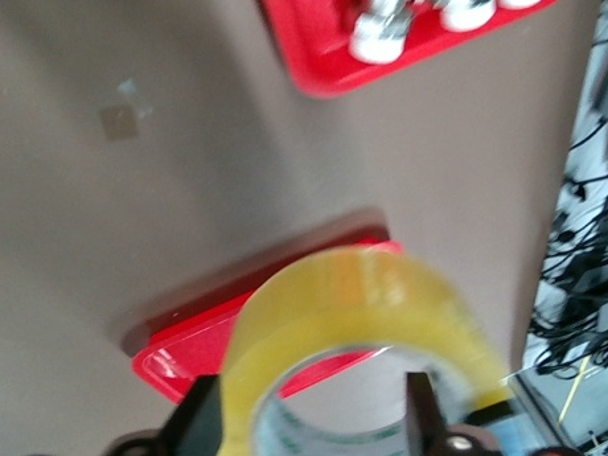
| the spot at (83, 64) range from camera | 13.9 inches. |
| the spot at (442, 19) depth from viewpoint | 15.3 inches. |
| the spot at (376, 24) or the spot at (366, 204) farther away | The spot at (366, 204). |
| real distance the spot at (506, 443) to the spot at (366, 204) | 15.0 inches. |
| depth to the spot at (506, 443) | 7.6 inches. |
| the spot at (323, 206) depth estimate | 21.1 inches. |
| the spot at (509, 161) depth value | 23.3 inches. |
